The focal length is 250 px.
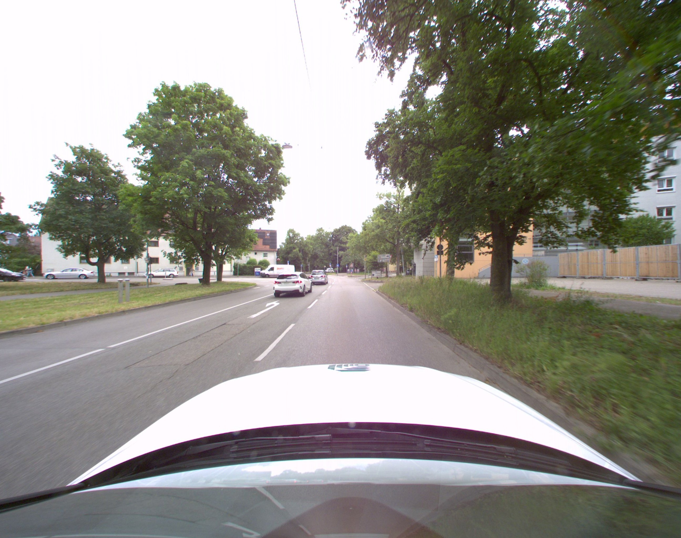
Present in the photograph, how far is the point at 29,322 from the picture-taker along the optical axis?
24.6 ft

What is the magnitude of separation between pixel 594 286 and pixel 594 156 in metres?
17.4

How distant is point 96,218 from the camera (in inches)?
866

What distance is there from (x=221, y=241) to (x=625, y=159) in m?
25.0

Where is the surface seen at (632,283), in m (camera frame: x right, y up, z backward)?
(17.08, -0.94, -15.14)

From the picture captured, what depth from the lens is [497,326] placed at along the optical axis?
4.75m

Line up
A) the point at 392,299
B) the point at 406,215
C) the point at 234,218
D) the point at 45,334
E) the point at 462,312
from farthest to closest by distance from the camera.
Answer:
1. the point at 234,218
2. the point at 406,215
3. the point at 392,299
4. the point at 45,334
5. the point at 462,312

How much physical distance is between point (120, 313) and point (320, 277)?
17.6 metres

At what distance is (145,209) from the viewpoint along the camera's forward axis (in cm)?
1536

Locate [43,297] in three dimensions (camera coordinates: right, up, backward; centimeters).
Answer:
(-1854, -180, -1564)

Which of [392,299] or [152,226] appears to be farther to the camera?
[152,226]

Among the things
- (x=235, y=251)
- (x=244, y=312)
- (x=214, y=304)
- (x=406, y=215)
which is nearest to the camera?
(x=244, y=312)

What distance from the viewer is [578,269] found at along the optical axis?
817 inches

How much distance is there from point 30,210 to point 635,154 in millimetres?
32668

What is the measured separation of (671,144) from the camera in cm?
204

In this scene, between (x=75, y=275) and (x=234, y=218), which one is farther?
(x=75, y=275)

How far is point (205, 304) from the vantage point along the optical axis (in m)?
12.5

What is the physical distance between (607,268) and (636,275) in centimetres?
192

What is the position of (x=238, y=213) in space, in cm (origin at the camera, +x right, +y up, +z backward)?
(-820, 412, -1963)

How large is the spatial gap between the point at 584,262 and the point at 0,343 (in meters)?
30.7

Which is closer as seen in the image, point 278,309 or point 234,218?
point 278,309

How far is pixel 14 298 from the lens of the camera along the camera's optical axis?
14841 mm

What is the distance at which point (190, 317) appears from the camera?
29.8 feet
